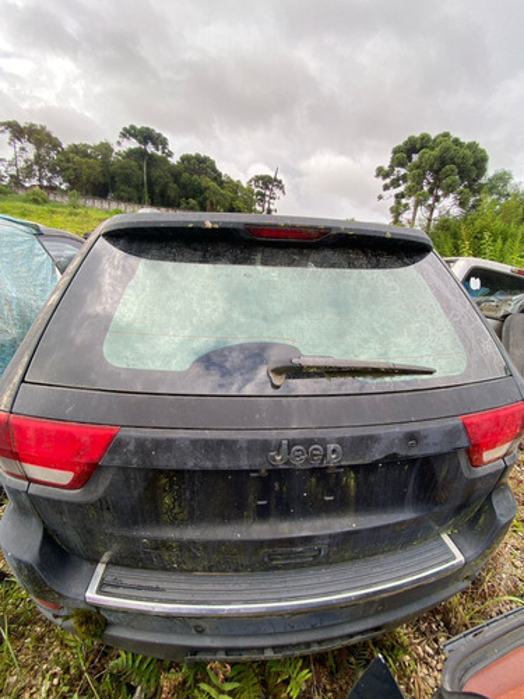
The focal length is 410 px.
The object referred to as the tail light lens seen at (x=288, y=232) is roughly 0.26 meters long.
The camera sees the tail light lens seen at (x=288, y=232) at a depth of 1.34 meters.
The rear wiper blade seen at (x=337, y=368) has a depth from the camera of 1.20 meters.
Comparing the dirty glass seen at (x=259, y=318) and the rear wiper blade seen at (x=337, y=368), the one that measures more along its longest axis is the dirty glass.
